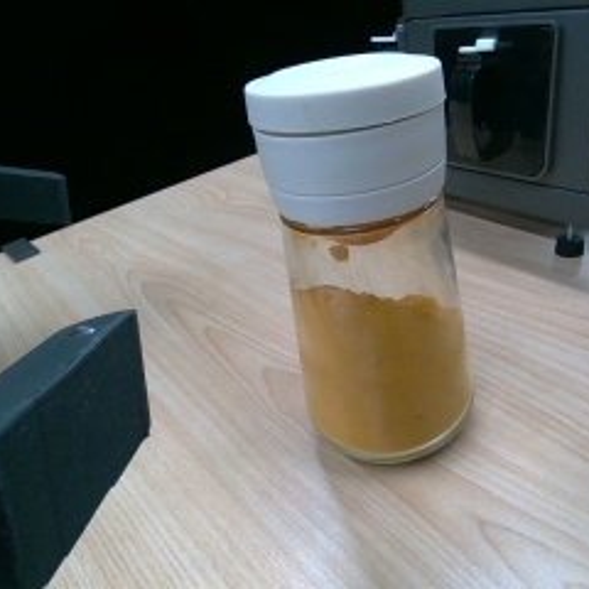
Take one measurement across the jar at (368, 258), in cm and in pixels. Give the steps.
Real span ~ 5.2 cm
Edges: (289, 272), (451, 245)
Span in the image = sqrt((451 - 289)**2 + (272 - 245)**2) = 164 px
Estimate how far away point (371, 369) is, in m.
0.171
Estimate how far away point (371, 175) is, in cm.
13.8
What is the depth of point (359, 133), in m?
0.132
